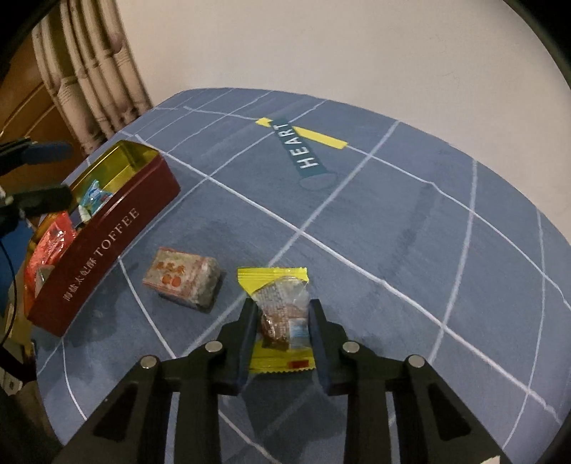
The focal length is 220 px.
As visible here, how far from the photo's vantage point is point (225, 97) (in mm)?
383

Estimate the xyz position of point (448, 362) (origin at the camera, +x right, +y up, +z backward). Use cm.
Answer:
(10.7, -7.4, -9.5)

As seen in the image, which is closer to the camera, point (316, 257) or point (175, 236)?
point (316, 257)

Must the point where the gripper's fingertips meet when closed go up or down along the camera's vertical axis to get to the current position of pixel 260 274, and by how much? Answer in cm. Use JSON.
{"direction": "up", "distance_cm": 2.1}

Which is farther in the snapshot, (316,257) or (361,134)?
(361,134)

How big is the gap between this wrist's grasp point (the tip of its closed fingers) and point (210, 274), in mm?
49

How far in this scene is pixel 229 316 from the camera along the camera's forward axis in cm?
13.5

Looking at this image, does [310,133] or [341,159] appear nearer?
[341,159]

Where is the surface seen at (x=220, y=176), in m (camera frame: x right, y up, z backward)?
(-0.064, 0.074, -0.218)

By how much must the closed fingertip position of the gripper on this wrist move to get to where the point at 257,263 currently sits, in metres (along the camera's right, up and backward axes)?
(-0.018, 0.025, -0.025)

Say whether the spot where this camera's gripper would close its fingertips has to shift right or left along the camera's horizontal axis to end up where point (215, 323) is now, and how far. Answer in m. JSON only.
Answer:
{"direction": "left", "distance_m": 0.044}

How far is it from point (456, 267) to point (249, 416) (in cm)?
17.6

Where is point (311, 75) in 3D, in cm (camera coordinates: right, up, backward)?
(5.1, 29.2, -28.7)

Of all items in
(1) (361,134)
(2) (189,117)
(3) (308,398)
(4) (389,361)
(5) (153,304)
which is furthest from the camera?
(2) (189,117)

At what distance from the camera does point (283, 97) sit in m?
0.329

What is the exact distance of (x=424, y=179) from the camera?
181 mm

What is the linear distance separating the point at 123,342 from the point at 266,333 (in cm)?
12.6

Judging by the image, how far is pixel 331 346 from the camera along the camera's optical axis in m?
0.078

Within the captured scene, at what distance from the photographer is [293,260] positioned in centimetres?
15.1

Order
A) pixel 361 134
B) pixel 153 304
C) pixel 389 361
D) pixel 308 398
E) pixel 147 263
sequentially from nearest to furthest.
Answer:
pixel 389 361 < pixel 308 398 < pixel 153 304 < pixel 147 263 < pixel 361 134

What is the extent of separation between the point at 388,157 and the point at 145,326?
0.915ft

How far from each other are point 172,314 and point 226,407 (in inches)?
2.95

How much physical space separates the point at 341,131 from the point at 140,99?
110.3 cm

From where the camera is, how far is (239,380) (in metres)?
0.065

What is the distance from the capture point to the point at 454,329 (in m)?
0.105

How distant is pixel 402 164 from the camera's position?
196 mm

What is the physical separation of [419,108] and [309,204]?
231 millimetres
